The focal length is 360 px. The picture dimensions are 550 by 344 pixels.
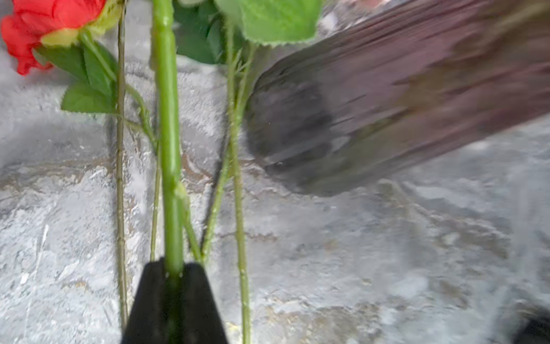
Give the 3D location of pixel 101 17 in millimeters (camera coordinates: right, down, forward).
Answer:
(-119, -99, 217)

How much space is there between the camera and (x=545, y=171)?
451mm

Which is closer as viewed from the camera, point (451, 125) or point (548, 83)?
point (548, 83)

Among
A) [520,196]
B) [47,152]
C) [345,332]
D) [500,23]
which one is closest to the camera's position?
[500,23]

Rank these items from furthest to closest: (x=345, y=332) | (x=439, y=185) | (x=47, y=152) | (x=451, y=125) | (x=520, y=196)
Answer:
(x=520, y=196)
(x=439, y=185)
(x=345, y=332)
(x=47, y=152)
(x=451, y=125)

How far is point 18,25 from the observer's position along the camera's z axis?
185 mm

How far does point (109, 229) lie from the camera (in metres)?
0.230

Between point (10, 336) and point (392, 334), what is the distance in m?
0.269

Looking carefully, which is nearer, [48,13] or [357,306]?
[48,13]

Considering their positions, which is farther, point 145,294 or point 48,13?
point 48,13

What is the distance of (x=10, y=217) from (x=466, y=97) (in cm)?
24.9

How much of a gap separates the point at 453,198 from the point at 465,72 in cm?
24.0

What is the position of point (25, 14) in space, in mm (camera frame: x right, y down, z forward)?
(-148, -87, 176)

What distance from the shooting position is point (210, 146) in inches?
10.79

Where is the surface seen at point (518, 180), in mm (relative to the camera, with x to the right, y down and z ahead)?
(224, 0, 429)

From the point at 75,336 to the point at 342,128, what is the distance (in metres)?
0.196

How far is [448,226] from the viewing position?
1.231ft

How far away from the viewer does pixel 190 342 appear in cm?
7.8

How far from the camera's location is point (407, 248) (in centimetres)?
34.9

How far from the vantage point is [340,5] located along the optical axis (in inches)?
14.44

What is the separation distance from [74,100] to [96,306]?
124 mm

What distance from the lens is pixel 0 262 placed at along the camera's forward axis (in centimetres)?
19.6

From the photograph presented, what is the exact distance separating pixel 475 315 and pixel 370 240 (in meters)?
0.106
